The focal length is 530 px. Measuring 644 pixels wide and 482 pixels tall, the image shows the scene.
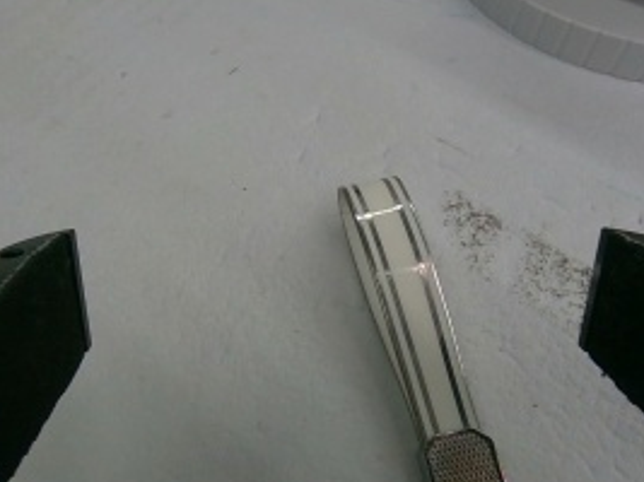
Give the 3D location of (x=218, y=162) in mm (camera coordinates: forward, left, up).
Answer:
(177, 36, 27)

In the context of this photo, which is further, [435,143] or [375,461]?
[435,143]

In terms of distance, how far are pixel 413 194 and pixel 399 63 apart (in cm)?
6.3

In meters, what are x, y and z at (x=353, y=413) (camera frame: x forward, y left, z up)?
(0.134, -0.008, -0.043)

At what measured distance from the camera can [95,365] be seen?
0.139 meters

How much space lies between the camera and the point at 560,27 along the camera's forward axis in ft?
0.656

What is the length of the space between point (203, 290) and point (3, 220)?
0.074 m

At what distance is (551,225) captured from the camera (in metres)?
0.165

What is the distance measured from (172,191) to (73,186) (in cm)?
3.5

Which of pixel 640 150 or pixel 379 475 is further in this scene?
pixel 640 150

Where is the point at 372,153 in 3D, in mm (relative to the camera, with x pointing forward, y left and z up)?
(179, -17, 30)

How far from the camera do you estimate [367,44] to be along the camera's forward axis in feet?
0.690

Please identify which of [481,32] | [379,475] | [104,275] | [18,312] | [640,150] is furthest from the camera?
[481,32]

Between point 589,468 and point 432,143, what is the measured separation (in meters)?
0.105

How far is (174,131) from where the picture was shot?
185mm

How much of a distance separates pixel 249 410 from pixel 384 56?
0.143 meters

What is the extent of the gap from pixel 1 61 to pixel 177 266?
0.437 feet

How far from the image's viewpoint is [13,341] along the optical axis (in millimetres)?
69

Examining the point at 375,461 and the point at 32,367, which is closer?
the point at 32,367

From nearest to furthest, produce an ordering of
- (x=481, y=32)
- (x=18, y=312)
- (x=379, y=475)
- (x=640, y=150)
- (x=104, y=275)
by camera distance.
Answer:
(x=18, y=312) < (x=379, y=475) < (x=104, y=275) < (x=640, y=150) < (x=481, y=32)

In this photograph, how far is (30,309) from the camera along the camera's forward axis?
0.073m

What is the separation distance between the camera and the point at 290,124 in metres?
0.187

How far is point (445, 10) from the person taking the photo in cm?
22.2
